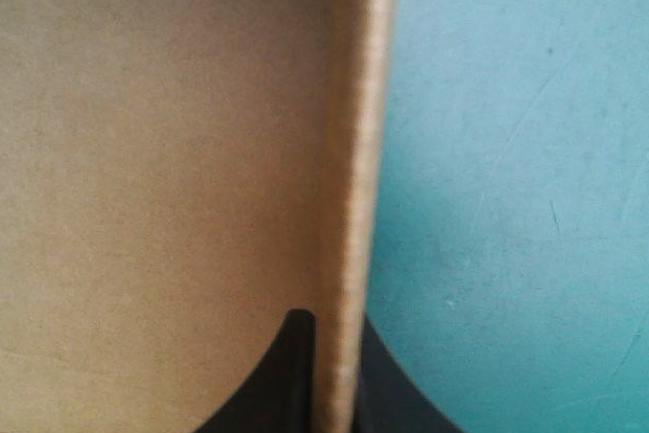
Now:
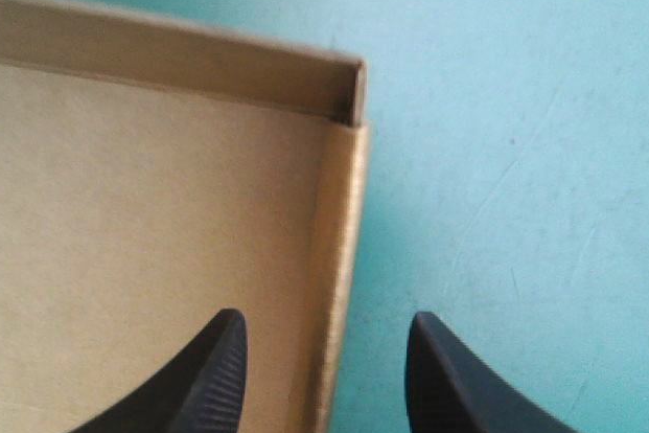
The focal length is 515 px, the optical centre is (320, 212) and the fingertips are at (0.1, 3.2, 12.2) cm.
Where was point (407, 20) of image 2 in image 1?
out of view
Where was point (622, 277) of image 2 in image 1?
out of view
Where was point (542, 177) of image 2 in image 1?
[587, 92]
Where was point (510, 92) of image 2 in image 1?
out of view
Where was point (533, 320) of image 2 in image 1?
[577, 261]
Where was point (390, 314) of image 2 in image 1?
[408, 259]
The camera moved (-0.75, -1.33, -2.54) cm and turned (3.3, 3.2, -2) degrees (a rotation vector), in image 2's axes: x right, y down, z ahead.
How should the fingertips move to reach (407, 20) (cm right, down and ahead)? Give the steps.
Same point in image 1: out of view, so can't triangulate
Estimated depth ≈ 19.7 cm
Right of the camera = (x - centre x) * depth / focal length = (407 - 320) * 19.7 / 515 = 3.3 cm
Down from the camera = (y - centre y) * depth / focal length = (20 - 212) * 19.7 / 515 = -7.3 cm
Offset = (right, down, depth) - fingertips = (3.3, -7.3, 19.7) - (0.1, 3.2, 12.2) = (3.2, -10.5, 7.5) cm
Between the fingers? no
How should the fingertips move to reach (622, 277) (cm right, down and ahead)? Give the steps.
Same point in image 1: out of view, so can't triangulate
Estimated depth ≈ 21.1 cm
Right of the camera ≈ 12.2 cm
Down from the camera ≈ 2.7 cm
Offset = (right, down, depth) - fingertips = (12.2, 2.7, 21.1) - (0.1, 3.2, 12.2) = (12.1, -0.5, 8.9) cm
Between the fingers? no
